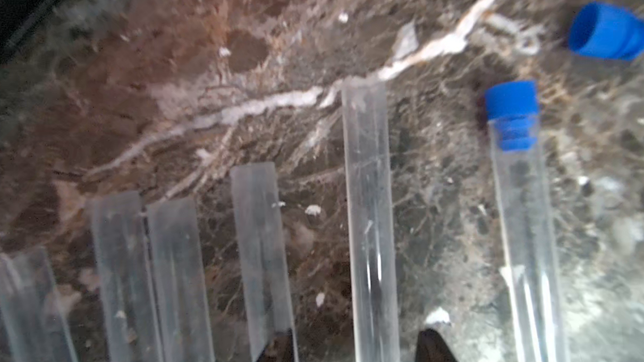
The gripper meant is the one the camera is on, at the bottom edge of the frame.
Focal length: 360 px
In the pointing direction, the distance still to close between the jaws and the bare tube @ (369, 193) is 0.043 m.
